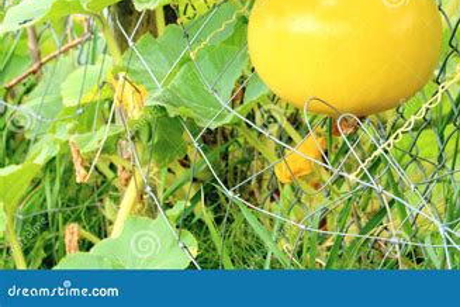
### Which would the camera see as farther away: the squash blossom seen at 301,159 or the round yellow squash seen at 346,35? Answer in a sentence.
The squash blossom is the more distant one.

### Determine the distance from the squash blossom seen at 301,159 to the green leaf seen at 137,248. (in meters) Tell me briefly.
Somewhere around 0.22 m.

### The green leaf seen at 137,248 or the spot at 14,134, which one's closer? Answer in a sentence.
The green leaf seen at 137,248 is in front.

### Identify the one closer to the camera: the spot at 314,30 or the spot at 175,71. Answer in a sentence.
The spot at 314,30 is in front.

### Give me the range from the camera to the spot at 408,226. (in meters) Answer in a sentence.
It's roughly 2.10 m from the lens.

